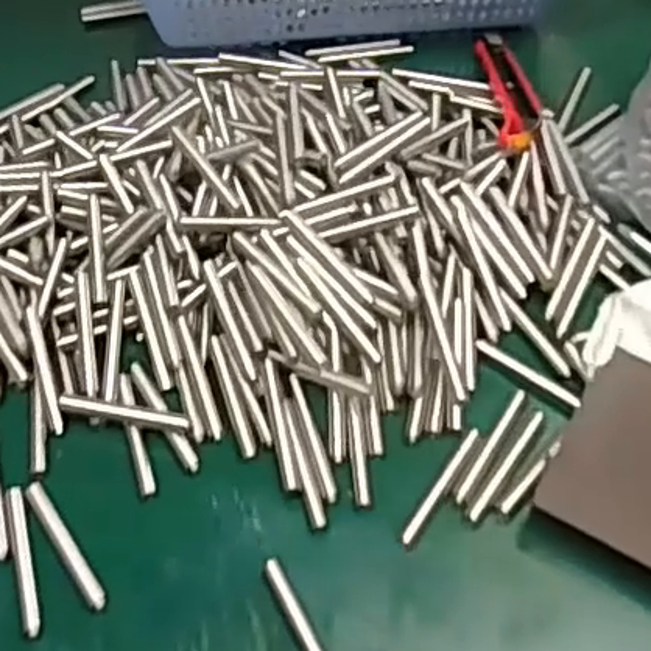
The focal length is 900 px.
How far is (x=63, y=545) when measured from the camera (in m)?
0.38

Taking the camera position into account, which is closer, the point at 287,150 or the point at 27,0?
the point at 287,150

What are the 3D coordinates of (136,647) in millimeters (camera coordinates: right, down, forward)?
(-72, 118, 361)

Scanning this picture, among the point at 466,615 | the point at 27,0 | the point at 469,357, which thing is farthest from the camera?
the point at 27,0

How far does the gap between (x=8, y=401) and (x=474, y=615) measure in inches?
8.46

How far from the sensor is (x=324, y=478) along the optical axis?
394 mm

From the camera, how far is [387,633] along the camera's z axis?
0.37 m

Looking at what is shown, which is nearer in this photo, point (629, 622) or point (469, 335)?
point (629, 622)

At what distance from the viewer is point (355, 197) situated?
0.45 metres

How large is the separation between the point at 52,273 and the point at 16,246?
0.02 m

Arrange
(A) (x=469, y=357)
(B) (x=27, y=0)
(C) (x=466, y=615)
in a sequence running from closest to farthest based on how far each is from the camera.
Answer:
(C) (x=466, y=615) < (A) (x=469, y=357) < (B) (x=27, y=0)

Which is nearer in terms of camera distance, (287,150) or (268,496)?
(268,496)

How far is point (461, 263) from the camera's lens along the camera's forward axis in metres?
0.45

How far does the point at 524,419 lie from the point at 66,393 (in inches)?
7.88

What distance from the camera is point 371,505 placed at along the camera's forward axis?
39.1cm

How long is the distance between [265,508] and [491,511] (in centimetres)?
9.0

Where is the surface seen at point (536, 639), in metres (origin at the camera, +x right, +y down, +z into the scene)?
(0.076, 0.112, 0.370)

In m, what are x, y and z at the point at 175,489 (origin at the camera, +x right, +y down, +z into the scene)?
(-0.064, 0.067, 0.392)

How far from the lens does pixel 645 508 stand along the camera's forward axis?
365 millimetres

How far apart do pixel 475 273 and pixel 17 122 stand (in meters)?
0.27

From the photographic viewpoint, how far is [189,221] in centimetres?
43.6

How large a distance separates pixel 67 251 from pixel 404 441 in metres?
0.18

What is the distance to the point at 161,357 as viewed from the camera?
0.42 meters
